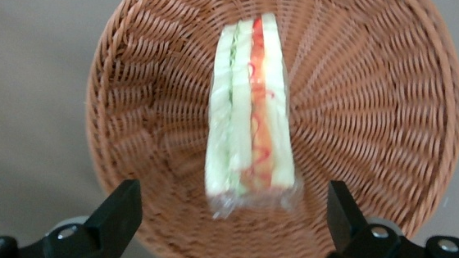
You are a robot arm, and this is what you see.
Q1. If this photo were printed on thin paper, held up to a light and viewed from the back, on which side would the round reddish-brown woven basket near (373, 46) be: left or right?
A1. left

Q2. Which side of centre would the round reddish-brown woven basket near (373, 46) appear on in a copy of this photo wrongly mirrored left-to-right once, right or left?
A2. left

